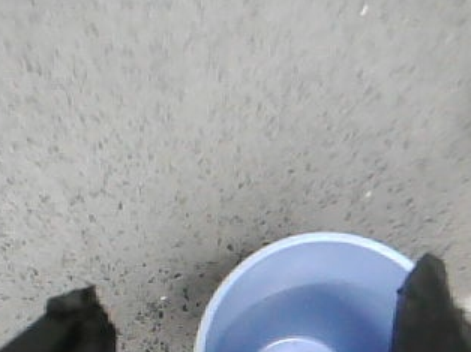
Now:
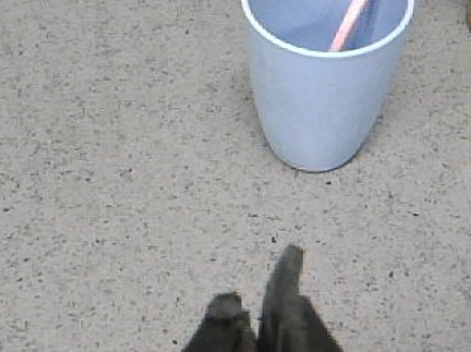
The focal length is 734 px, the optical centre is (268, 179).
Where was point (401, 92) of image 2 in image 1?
hidden
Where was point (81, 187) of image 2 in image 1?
out of view
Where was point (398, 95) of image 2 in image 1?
hidden
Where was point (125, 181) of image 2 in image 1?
out of view
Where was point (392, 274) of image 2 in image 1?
out of view
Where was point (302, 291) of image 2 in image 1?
out of view
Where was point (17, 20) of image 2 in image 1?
out of view
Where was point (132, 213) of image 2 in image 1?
out of view
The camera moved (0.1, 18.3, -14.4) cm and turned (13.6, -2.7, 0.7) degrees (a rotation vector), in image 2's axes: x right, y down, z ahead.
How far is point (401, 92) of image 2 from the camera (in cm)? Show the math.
Same point in image 1: hidden, so can't triangulate
Estimated depth ~ 43.9 cm
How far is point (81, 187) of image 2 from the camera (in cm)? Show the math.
Same point in image 1: out of view, so can't triangulate
Estimated depth ~ 39.8 cm
